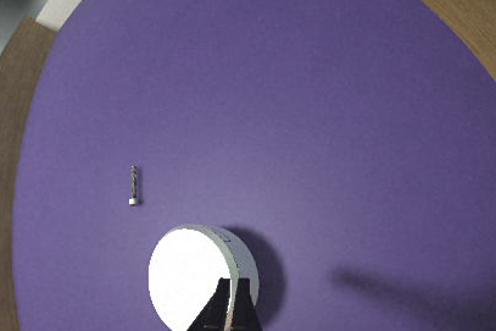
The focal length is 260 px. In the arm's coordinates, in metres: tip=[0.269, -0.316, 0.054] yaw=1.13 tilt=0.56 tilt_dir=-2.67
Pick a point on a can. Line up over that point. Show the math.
Can: pixel (198, 272)
Spot straight below the gripper: (281, 273)
Gap right in the picture ≈ -0.044 m
Gap up in the picture ≈ 0.001 m
Picture right, in the arm's axes = (cos(yaw), sin(yaw)) = (cos(1.13), sin(1.13)) = (0.427, 0.904)
Picture up, in the arm's axes = (-sin(yaw), cos(yaw)) = (-0.904, 0.427)
Move = gap right × picture right + gap up × picture up = -0.044 × (0.427, 0.904) + 0.001 × (-0.904, 0.427) = (-0.020, -0.039) m
Goal = tip + move = (0.269, -0.316) + (-0.020, -0.039) = (0.249, -0.355) m
Distance to move = √((-0.020)² + (-0.039)²) = 0.044 m
Lined up to begin with (within 0.02 m)? 0.044 ≥ 0.02, so no
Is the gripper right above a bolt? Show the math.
Bolt: pixel (134, 188)
Spot straight below the gripper: (281, 273)
Gap right in the picture ≈ -0.158 m
Gap up in the picture ≈ 0.077 m
Picture right, in the arm's axes = (cos(yaw), sin(yaw)) = (cos(1.13), sin(1.13)) = (0.427, 0.904)
Picture up, in the arm's axes = (-sin(yaw), cos(yaw)) = (-0.904, 0.427)
Move = gap right × picture right + gap up × picture up = -0.158 × (0.427, 0.904) + 0.077 × (-0.904, 0.427) = (-0.137, -0.110) m
Goal = tip + move = (0.269, -0.316) + (-0.137, -0.110) = (0.132, -0.426) m
Distance to move = √((-0.137)² + (-0.110)²) = 0.176 m
Lined up (within 0.02 m)? 0.176 ≥ 0.02, so no
